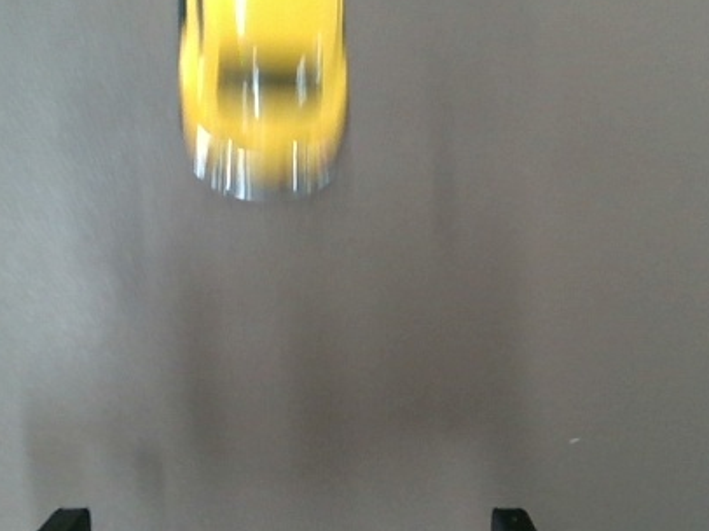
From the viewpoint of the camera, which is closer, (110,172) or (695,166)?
(110,172)

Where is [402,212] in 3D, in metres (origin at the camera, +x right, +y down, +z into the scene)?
(0.015, -0.017, 0.215)

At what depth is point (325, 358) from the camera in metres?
0.211

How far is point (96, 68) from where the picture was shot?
0.192m

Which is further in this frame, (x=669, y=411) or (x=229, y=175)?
(x=669, y=411)

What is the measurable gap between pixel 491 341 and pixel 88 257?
129 mm

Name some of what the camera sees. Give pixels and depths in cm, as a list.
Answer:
- car [262,13]: 16.6 cm

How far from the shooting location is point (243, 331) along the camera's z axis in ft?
0.671

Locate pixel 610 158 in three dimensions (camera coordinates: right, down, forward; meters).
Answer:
(0.087, -0.036, 0.232)

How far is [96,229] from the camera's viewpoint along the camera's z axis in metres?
0.193

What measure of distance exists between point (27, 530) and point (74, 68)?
0.134 meters

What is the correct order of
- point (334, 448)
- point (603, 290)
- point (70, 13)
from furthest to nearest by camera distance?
point (603, 290)
point (334, 448)
point (70, 13)

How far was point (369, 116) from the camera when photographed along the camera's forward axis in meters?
0.211

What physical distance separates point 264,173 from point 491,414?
10.8 centimetres

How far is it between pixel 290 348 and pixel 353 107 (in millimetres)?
77

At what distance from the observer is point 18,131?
0.187 m

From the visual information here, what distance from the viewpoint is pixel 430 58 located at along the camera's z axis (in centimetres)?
21.5

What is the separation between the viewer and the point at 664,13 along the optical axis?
0.769ft
